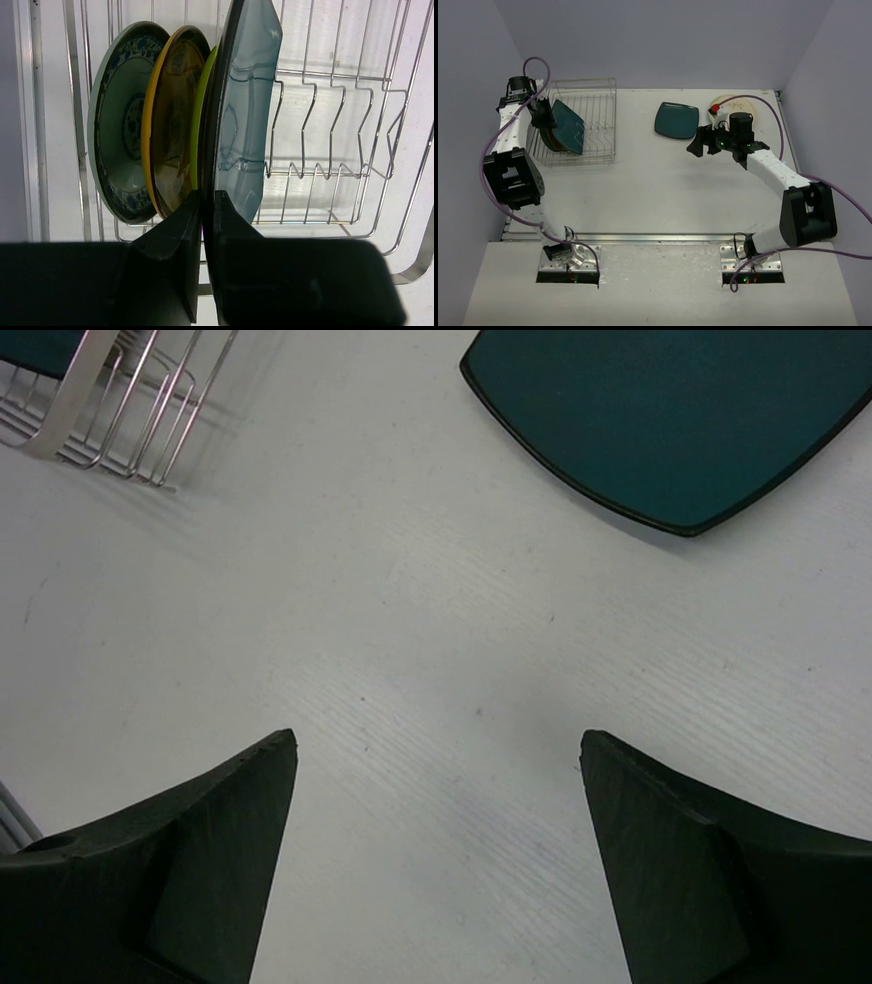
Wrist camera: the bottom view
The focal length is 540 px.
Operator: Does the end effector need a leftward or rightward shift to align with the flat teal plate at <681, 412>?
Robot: Right.
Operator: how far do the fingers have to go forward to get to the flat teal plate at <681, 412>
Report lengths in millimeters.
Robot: 170 mm.
